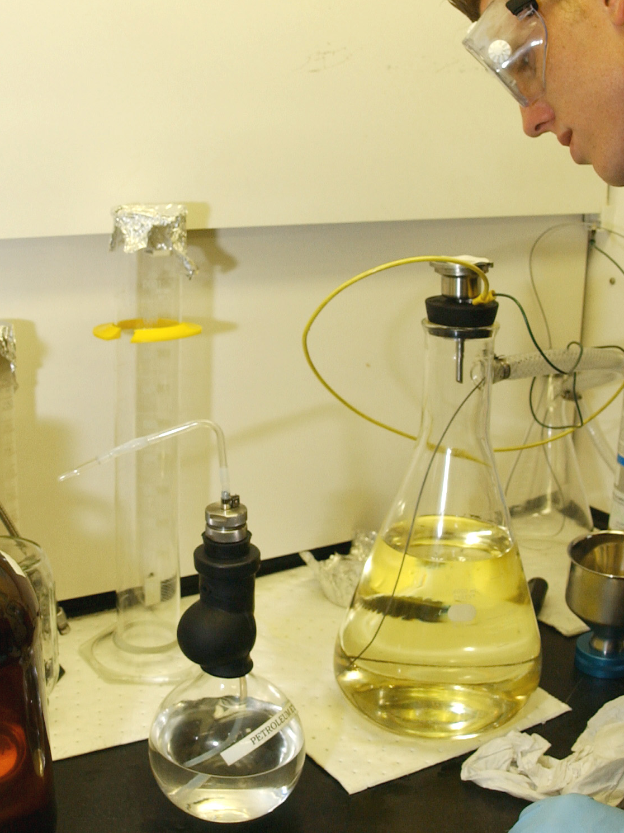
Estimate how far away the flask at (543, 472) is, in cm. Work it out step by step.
Opposite edges: (534, 378), (555, 546)
Real size ≈ 22.5 cm
Apparent size = √((555 - 534)² + (546 - 378)²) = 169 px
Focal length ≈ 1110 px
Distance from the camera = focal length × real size / apparent size = 1110 × 22.5 / 169 = 147.8 cm
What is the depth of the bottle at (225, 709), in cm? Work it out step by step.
Opposite edges: (206, 507), (279, 805)
Real size ≈ 25.3 cm
Apparent size = √((279 - 206)² + (805 - 507)²) = 307 px
Distance from the camera = focal length × real size / apparent size = 1110 × 25.3 / 307 = 91.5 cm
